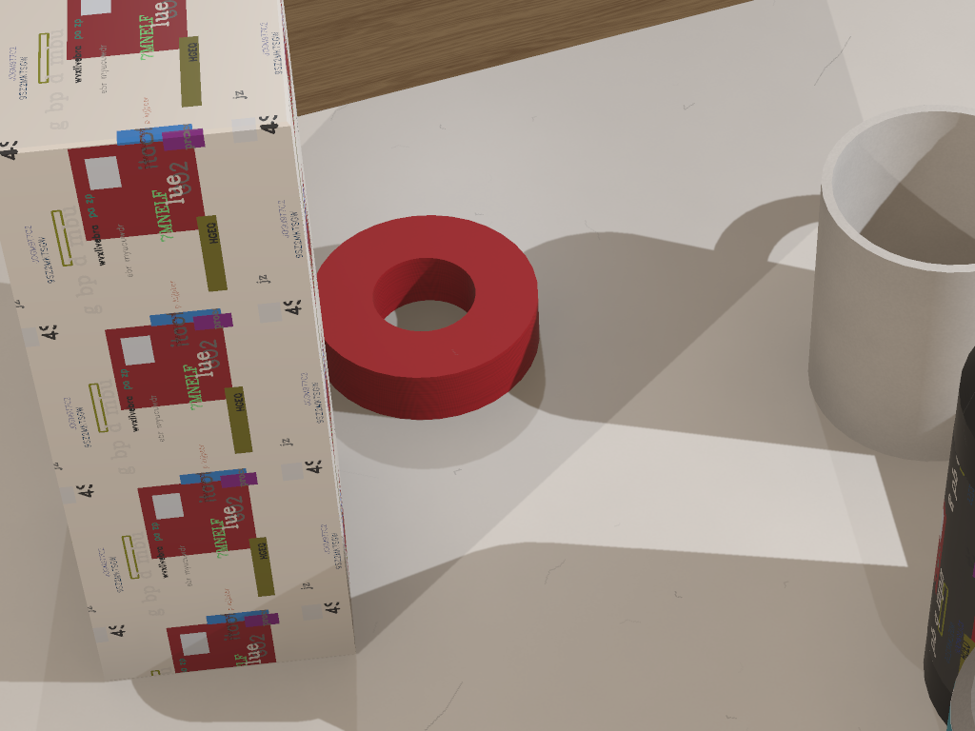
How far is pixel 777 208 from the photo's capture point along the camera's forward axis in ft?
2.890

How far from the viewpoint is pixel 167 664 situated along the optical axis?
757 millimetres

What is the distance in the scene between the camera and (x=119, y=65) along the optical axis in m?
0.633

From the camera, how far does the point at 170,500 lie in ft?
2.318

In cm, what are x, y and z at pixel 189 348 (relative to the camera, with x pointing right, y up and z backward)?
(-7.4, 0.4, -66.6)

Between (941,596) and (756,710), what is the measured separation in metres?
0.065

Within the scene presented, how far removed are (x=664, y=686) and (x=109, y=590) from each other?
0.511 ft

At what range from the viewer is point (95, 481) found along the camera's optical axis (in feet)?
2.290

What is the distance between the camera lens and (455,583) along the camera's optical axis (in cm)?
77.9

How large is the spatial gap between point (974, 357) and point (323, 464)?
16.9 cm

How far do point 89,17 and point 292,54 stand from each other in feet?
5.737

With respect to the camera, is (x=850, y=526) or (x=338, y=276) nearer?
(x=850, y=526)

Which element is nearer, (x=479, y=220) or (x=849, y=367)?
(x=849, y=367)

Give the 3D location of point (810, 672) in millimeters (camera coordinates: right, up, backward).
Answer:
(90, -86, -753)

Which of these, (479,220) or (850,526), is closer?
(850,526)

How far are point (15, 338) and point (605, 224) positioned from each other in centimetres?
19.3

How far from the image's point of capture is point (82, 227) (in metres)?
0.633

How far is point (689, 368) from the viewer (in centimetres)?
83.4

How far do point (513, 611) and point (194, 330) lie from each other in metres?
0.157

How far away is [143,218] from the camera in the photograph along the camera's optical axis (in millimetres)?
633

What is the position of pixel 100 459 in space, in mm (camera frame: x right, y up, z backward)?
(-99, -24, -692)
